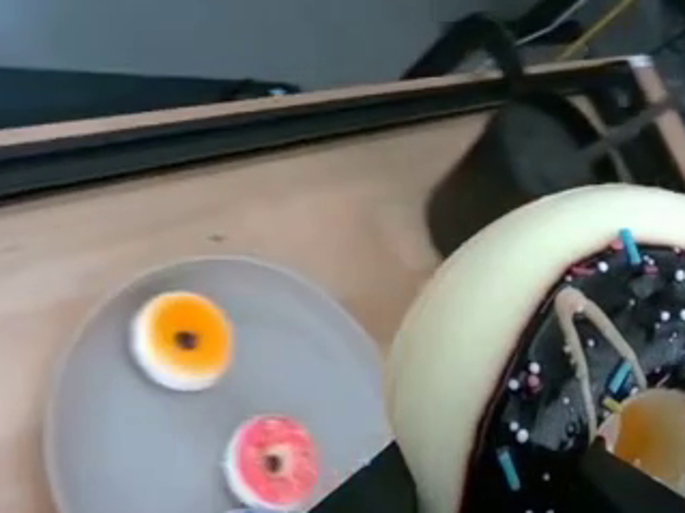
If you swept your gaze across the photo from one side edge to the other, which edge, left or right, should you start from to reach the grey plate located at (138, 434) as early as possible? left
To find the chocolate donut located at (606, 329) in a copy of this photo rotated 180 degrees, should you look on the left or right? left
Judging sizes from this photo as if everything were the same distance away, would you underestimate or overestimate the size of the tiny red-pink donut located at (273, 456) relative to the chocolate donut located at (606, 329)? underestimate
Which direction, left or right in the image, do you nudge the tiny orange donut located at (181, 327) to move it farther from the chocolate donut located at (606, 329)? left
Of the statements the tiny red-pink donut located at (273, 456) is nearer or the chocolate donut located at (606, 329) is nearer, regarding closeness to the lens, which one is an error? the tiny red-pink donut is nearer
